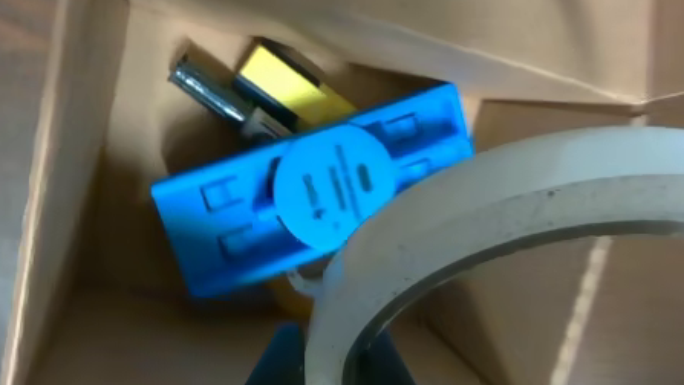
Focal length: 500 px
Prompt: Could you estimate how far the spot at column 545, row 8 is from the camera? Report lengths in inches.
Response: It's roughly 6.4 inches from the lens.

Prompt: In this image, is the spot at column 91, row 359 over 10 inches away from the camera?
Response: No.

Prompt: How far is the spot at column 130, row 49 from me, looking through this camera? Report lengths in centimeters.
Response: Maybe 20.9 centimeters.

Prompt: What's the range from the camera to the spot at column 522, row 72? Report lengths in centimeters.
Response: Roughly 16.7 centimeters from the viewpoint.

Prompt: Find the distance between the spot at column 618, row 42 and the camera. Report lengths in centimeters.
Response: 17.2 centimeters.

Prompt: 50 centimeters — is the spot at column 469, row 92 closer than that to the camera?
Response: Yes.

